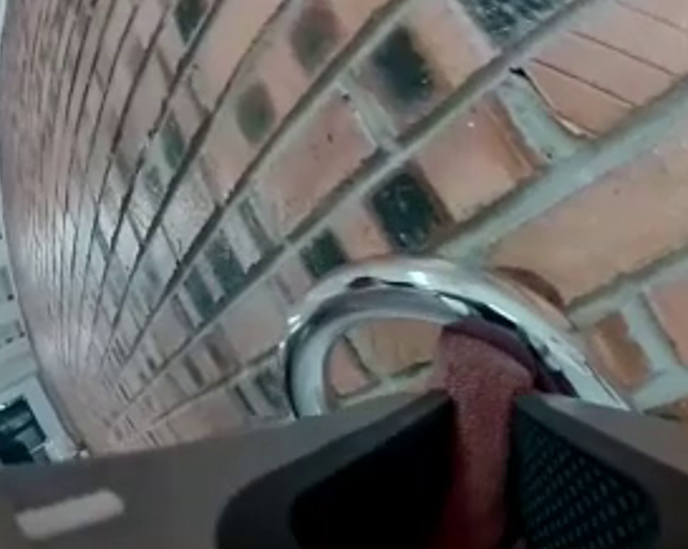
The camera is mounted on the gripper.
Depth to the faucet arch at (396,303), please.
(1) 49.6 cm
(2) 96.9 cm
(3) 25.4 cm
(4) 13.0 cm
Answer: 4
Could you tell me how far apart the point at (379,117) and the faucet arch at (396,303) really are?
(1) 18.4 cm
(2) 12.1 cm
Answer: 2
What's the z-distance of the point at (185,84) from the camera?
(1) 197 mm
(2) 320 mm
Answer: 2
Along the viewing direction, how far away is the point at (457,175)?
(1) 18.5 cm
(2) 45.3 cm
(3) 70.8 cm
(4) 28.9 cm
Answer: 1
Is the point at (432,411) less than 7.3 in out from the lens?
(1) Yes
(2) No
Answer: 1
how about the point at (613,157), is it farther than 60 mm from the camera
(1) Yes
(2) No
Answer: 1
